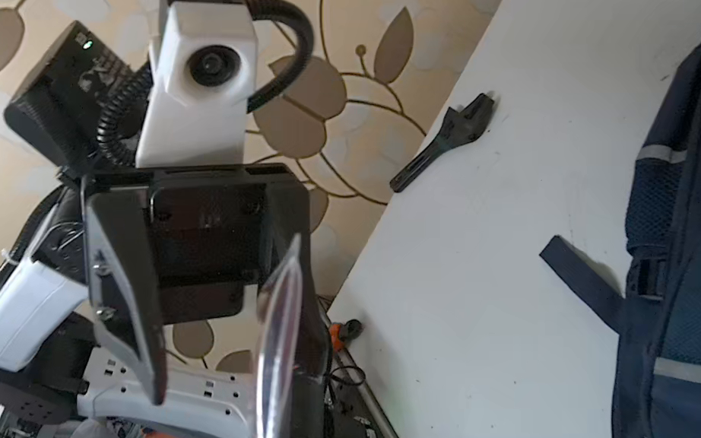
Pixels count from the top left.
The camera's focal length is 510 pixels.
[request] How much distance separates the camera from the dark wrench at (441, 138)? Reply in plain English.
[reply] 0.749 m from the camera.
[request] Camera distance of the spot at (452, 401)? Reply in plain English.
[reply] About 0.561 m from the camera.
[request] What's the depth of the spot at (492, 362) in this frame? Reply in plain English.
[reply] I'd say 0.543 m.
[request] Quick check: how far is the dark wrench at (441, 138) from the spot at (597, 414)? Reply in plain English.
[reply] Somewhere around 0.398 m.
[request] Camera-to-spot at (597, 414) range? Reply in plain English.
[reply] Its depth is about 0.445 m.
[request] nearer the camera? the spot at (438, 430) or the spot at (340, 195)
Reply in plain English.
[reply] The spot at (438, 430), by the look of it.
